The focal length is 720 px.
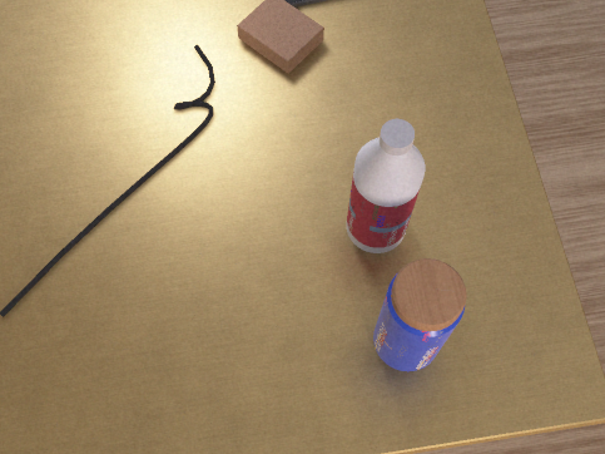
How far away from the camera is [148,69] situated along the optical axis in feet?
2.966

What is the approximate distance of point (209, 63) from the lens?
90.1cm

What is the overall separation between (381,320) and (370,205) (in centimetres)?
11.2

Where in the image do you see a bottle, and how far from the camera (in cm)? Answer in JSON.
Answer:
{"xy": [385, 188], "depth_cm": 67.6}

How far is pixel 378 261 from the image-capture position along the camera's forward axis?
0.797m

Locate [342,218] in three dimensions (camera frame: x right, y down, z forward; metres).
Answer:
(0.045, -0.009, 0.818)

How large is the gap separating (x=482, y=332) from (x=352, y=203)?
195mm

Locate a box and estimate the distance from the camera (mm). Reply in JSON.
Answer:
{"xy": [281, 33], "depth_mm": 897}

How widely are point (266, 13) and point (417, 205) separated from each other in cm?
30.8

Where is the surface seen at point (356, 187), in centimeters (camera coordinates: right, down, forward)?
(5.2, -3.8, 70.7)

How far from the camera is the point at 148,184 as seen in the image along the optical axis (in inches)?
32.90

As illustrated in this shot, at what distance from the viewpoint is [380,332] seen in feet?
2.304

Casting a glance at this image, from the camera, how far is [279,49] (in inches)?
34.91

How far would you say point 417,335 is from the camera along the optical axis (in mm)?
626

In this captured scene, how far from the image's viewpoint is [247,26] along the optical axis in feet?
2.956
